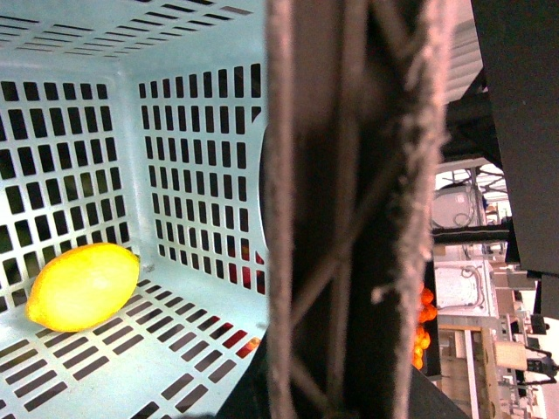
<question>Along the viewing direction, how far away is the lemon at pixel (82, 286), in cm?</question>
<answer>26.4 centimeters.</answer>
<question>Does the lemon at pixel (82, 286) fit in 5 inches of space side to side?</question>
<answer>Yes.</answer>
